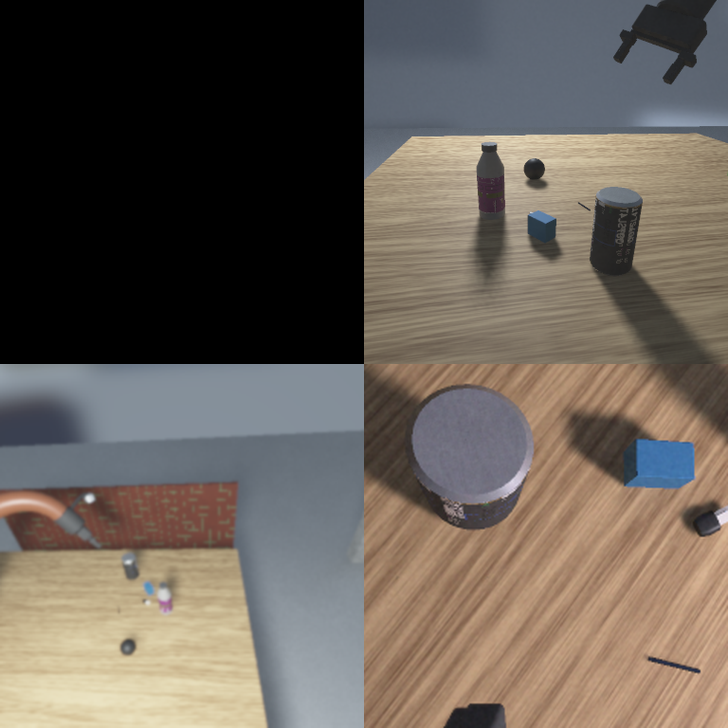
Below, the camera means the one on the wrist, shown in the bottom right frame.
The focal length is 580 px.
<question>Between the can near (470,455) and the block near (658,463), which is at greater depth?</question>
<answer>the block</answer>
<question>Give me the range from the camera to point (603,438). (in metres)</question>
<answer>roughly 0.459m</answer>
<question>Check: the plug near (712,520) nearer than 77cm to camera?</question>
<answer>yes</answer>
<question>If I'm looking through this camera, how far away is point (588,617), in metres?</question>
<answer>roughly 0.443m</answer>
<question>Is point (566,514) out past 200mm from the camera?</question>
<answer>yes</answer>
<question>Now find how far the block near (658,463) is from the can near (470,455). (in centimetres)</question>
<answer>roughly 15.5cm</answer>
